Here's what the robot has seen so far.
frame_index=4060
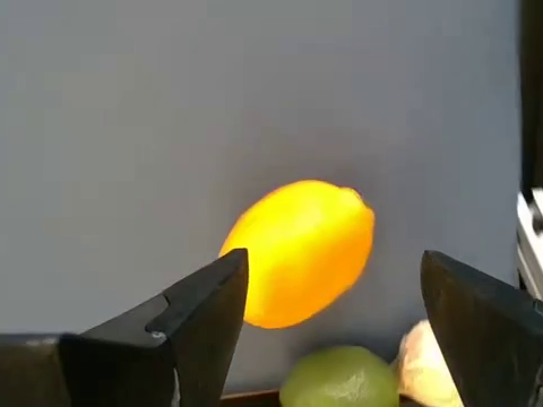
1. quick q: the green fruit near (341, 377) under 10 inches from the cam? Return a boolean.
True
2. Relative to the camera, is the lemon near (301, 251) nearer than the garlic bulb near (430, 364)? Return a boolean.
True
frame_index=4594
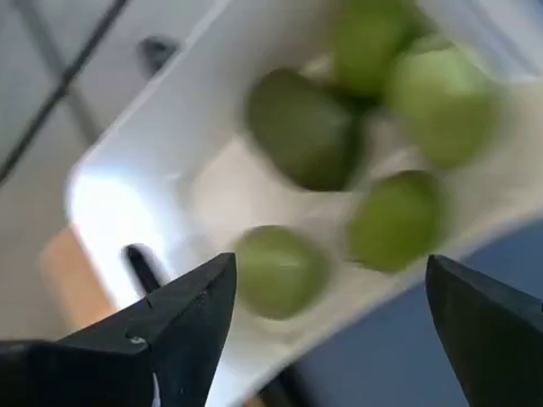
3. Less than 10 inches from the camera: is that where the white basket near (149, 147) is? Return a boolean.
True
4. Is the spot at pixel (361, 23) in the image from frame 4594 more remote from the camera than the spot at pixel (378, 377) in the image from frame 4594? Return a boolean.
False
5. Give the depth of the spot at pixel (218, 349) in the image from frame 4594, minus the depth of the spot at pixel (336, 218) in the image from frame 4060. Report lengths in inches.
-1.6 inches.
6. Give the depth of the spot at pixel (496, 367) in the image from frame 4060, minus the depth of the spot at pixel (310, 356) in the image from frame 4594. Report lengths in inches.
-6.5 inches.
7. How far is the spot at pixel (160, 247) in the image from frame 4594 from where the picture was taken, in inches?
8.6 inches.
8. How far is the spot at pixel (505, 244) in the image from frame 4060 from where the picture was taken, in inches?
7.5 inches.
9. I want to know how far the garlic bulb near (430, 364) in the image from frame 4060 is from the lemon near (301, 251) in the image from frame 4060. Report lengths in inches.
3.6 inches.
